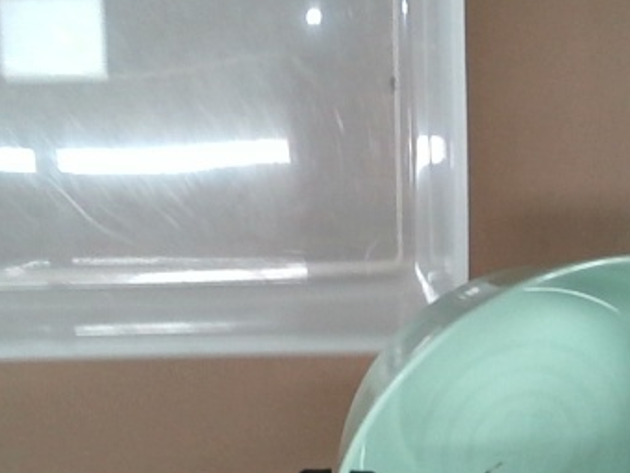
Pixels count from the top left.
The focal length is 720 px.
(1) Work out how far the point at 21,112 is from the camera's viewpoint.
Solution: 12.8 in.
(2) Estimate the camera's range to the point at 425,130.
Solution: 12.2 in.
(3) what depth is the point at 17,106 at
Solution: 12.8 in.
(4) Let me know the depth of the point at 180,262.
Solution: 12.7 in.
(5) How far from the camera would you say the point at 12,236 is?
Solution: 13.0 in.
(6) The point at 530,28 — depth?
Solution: 12.0 in.
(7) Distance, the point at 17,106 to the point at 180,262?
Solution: 3.8 in.
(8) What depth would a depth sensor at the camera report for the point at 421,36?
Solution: 12.1 in.
